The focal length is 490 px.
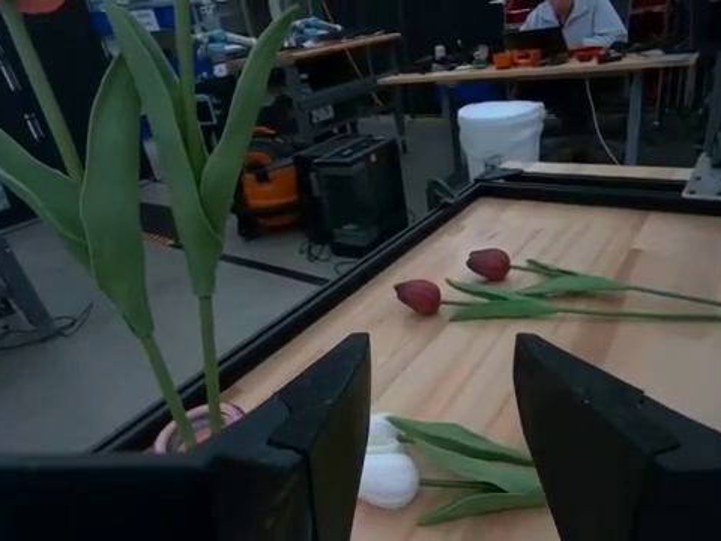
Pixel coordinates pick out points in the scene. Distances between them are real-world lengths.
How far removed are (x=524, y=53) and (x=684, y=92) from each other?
1686 mm

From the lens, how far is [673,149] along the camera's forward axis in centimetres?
287.9

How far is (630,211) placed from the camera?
61.4 centimetres

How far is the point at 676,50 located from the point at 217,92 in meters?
2.971

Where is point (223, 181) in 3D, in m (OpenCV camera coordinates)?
(-0.045, -0.030, 0.166)

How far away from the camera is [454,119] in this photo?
318.4cm

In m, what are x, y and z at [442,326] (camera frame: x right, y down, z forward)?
(0.081, 0.055, 0.472)

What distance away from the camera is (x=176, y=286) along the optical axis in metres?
2.637

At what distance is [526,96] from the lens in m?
2.824

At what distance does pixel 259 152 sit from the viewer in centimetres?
292.9

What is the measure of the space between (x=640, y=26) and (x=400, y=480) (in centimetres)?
357.4

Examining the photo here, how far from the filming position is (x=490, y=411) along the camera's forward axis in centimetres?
36.1

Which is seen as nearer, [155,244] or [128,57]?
[128,57]

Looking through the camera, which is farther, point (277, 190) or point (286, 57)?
point (286, 57)

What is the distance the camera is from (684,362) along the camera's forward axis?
14.16 inches

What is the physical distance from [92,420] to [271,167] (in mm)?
1620

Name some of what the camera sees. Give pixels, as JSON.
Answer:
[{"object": "pink vase", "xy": [199, 429]}]
